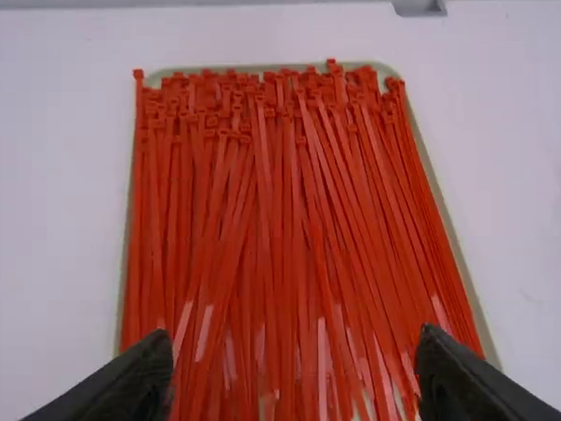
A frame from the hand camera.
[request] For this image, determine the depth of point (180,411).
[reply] 22.7 cm
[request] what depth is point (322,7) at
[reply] 44.0 cm
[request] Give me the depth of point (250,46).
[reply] 40.0 cm
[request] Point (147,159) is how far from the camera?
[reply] 31.3 cm
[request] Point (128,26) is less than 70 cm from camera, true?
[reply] yep
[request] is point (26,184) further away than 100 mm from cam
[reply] yep
